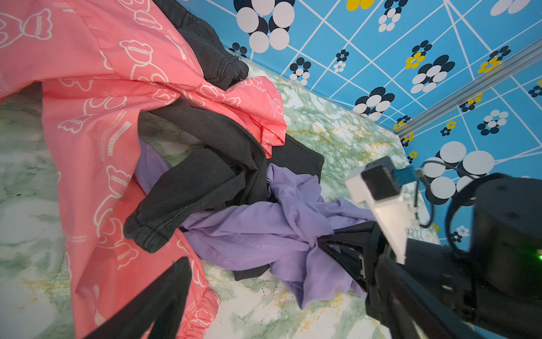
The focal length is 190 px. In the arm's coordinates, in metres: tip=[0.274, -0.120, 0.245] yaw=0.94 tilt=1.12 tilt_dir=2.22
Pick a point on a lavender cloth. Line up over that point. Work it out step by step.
Lavender cloth: pixel (245, 237)
Going straight down, the gripper lands at: (196, 282)
Gap right in the image ~ 0.045 m
Gap up in the image ~ 0.047 m
Image right, in the arm's axes = (cos(yaw), sin(yaw)) = (cos(0.94), sin(0.94)) = (0.590, 0.808)
Image up, in the arm's axes = (-sin(yaw), cos(yaw)) = (-0.808, 0.590)
Move = gap right * image right + gap up * image up = 0.045 * (0.590, 0.808) + 0.047 * (-0.808, 0.590) = (-0.011, 0.064) m
New position = tip + move = (0.274, -0.120) + (-0.011, 0.064) = (0.263, -0.056) m
Distance to move = sqrt((-0.011)**2 + 0.064**2) = 0.065 m
Lined up before the move (within 0.02 m)? 0.065 >= 0.02, so no
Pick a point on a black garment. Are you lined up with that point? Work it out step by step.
Black garment: pixel (219, 177)
Going straight down, the gripper lands at: (196, 282)
Gap right in the image ~ -0.010 m (measured parallel to the ground, though from here the point appears right of the landing spot)
Gap up in the image ~ 0.105 m
Image right, in the arm's axes = (cos(yaw), sin(yaw)) = (cos(0.94), sin(0.94)) = (0.590, 0.808)
Image up, in the arm's axes = (-sin(yaw), cos(yaw)) = (-0.808, 0.590)
Move = gap right * image right + gap up * image up = -0.010 * (0.590, 0.808) + 0.105 * (-0.808, 0.590) = (-0.091, 0.054) m
New position = tip + move = (0.274, -0.120) + (-0.091, 0.054) = (0.183, -0.066) m
Distance to move = sqrt((-0.091)**2 + 0.054**2) = 0.106 m
Lined up (within 0.02 m)? 0.106 >= 0.02, so no
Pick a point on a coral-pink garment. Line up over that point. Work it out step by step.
Coral-pink garment: pixel (83, 46)
Going straight down, the gripper lands at: (196, 282)
Gap right in the image ~ -0.177 m
Gap up in the image ~ 0.195 m
Image right, in the arm's axes = (cos(yaw), sin(yaw)) = (cos(0.94), sin(0.94)) = (0.590, 0.808)
Image up, in the arm's axes = (-sin(yaw), cos(yaw)) = (-0.808, 0.590)
Move = gap right * image right + gap up * image up = -0.177 * (0.590, 0.808) + 0.195 * (-0.808, 0.590) = (-0.262, -0.028) m
New position = tip + move = (0.274, -0.120) + (-0.262, -0.028) = (0.012, -0.148) m
Distance to move = sqrt((-0.262)**2 + (-0.028)**2) = 0.263 m
Lined up before the move (within 0.02 m)? 0.263 >= 0.02, so no
